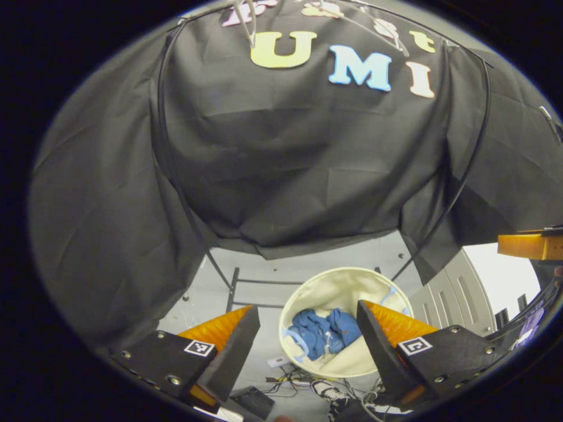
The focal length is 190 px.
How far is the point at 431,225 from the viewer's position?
104.1cm

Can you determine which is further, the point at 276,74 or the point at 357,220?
the point at 357,220

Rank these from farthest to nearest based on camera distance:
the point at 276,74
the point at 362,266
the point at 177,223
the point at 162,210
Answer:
1. the point at 362,266
2. the point at 177,223
3. the point at 162,210
4. the point at 276,74

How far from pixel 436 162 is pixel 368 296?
3.451 feet

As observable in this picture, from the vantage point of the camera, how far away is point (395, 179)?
3.245ft

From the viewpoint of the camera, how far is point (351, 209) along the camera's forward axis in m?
1.09

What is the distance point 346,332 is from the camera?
572mm

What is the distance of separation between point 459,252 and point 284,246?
976 mm

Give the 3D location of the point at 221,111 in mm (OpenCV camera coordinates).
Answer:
(-285, -501, 700)

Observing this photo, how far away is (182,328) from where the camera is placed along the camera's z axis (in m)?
0.69

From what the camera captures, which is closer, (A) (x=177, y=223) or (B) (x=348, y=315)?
(B) (x=348, y=315)

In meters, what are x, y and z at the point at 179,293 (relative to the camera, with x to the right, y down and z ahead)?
(-0.614, 0.532, 0.869)

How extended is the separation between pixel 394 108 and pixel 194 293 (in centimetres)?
163.3

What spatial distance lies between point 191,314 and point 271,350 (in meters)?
0.47

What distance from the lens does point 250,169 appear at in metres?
0.90

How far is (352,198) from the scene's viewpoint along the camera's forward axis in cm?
103.3

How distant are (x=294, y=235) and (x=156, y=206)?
2.656ft

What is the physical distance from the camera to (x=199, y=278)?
0.99 meters

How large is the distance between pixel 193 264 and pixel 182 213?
1.178 feet

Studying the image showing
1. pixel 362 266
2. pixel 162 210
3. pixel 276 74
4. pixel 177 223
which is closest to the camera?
pixel 276 74

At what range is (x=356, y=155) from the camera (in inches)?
35.47

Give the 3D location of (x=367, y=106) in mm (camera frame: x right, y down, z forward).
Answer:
(422, -626, 752)
